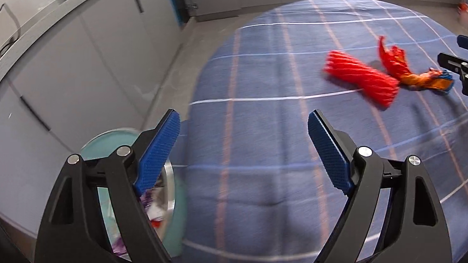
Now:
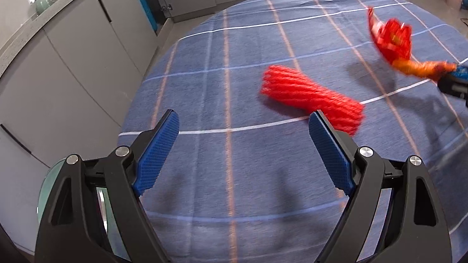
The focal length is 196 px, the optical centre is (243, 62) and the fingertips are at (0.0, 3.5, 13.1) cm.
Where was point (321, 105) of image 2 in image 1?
[371, 78]
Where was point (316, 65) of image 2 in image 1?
[359, 56]
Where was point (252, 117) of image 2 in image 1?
[318, 89]
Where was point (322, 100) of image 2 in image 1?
[372, 75]
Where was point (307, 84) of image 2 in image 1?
[361, 64]
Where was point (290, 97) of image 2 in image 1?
[348, 73]
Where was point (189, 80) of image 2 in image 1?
[259, 59]
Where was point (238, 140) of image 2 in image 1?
[310, 104]
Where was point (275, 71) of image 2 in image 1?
[335, 54]
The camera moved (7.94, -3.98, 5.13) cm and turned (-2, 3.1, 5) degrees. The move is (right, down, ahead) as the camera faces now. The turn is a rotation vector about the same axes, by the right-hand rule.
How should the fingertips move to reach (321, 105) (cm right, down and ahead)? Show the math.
Match in image 1: (371, 78)
Lens distortion: large, but it mostly cancels out here
With the camera's turn undone = (371, 78) rotated by (2, -3.1, -5) degrees = (357, 60)
Shift in y = 60 - 105 = -45 px
Pixels from centre = 60 - 62 = -2 px
Depth = (focal length · move down - pixels from centre · move ahead) / shift = (196 · (-3.98) - (-2) · 5.13) / (-45) = (-780.08 - (-10.26)) / (-45) = -769.82 / (-45) = 17.1 cm
Right of the camera ≈ 7.4 cm
Down from the camera ≈ 4.1 cm
From the fingertips = (right, down, depth) - fingertips = (7.4, 4.1, 17.1) - (0.0, 3.5, 13.1) = (7.4, 0.6, 4.0) cm
Would the fingertips close on that exact spot? no
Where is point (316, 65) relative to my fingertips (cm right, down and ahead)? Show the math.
Match in image 1: (359, 56)
Lens distortion: too large to triangulate
Depth ≈ 23.8 cm
Right of the camera ≈ 9.4 cm
Down from the camera ≈ 0.4 cm
From the fingertips = (right, down, depth) - fingertips = (9.4, 0.4, 23.8) - (0.0, 3.5, 13.1) = (9.4, -3.1, 10.7) cm
Would the fingertips close on that exact spot? no
